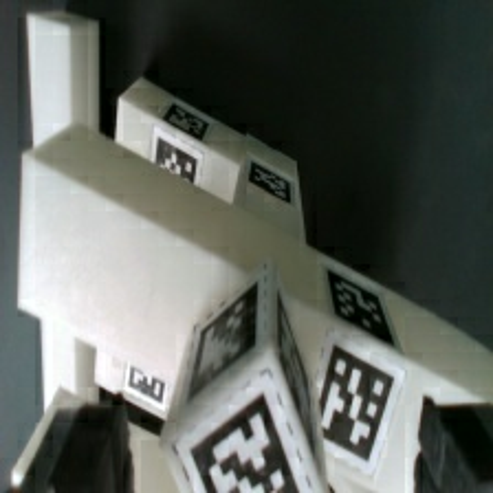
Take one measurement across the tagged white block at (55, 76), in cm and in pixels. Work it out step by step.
Actual size ≈ 3.2 cm
Opposite edges: (32, 78), (97, 75)
Size in the image = √((97 − 32)² + (78 − 75)²) = 65 px
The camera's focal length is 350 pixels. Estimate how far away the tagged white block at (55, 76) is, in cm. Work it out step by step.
Distance from the camera = focal length × actual size / size in the image = 350 × 3.2 / 65 = 17.2 cm
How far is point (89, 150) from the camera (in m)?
0.119
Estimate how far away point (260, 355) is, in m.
0.076
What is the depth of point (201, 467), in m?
0.083
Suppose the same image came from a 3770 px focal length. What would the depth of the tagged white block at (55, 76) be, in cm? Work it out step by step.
Distance from the camera = focal length × actual size / size in the image = 3770 × 3.2 / 65 = 185.6 cm
